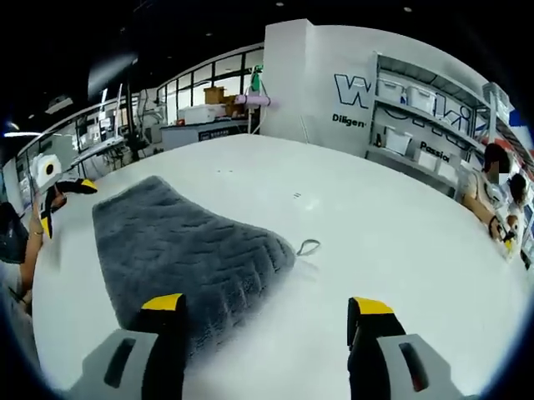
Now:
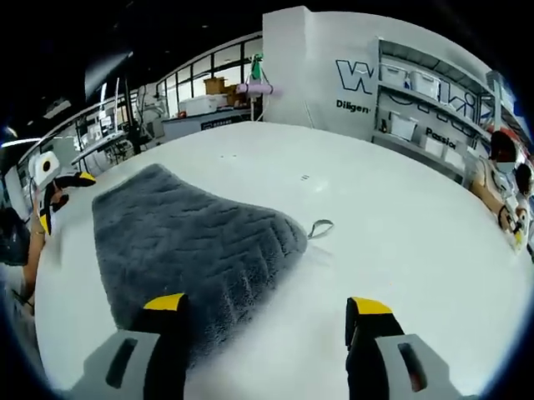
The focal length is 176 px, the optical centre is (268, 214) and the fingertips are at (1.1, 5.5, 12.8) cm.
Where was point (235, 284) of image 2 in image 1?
[232, 293]
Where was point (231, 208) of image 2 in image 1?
[227, 226]
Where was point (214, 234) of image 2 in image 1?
[211, 249]
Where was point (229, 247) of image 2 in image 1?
[226, 261]
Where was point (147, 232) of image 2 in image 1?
[148, 244]
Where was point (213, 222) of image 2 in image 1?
[210, 238]
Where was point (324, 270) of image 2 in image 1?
[311, 285]
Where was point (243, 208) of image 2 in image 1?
[238, 227]
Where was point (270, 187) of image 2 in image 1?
[264, 204]
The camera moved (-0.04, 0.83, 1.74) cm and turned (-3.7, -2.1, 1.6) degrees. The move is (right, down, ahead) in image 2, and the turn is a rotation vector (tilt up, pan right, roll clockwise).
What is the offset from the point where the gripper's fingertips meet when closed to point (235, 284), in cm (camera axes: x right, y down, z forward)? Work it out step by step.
In image 1: (232, 293)
Lens distortion: small
With the camera's turn undone = (232, 293) rotated by (3.7, 2.1, -1.6) degrees = (242, 280)
Parallax in x = 242 − 235 = 7 px, too small to triangulate
Depth by eye ≈ 10.9 cm
Right of the camera ≈ -2.2 cm
Down from the camera ≈ 4.7 cm
From the fingertips = (right, down, depth) − fingertips = (-2.2, 4.7, 10.9) − (1.1, 5.5, 12.8) = (-3.3, -0.8, -1.9) cm
Would closing now pinch that exact spot? maybe
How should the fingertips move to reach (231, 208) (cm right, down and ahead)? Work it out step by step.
In image 1: (227, 226)
Lens distortion: small
With the camera's turn undone = (227, 226) rotated by (3.7, 2.1, -1.6) degrees = (234, 216)
Parallax in y = 216 − 208 = 8 px, too small to triangulate
Depth by eye ≈ 17.7 cm
Right of the camera = (x − centre x) × depth / focal length = (231 − 268) × 17.7 / 176 = -3.7 cm
Down from the camera = (y − centre y) × depth / focal length = (208 − 214) × 17.7 / 176 = -0.6 cm
From the fingertips = (right, down, depth) − fingertips = (-3.7, -0.6, 17.7) − (1.1, 5.5, 12.8) = (-4.8, -6.1, 4.9) cm
Would closing now pinch that exact spot? no
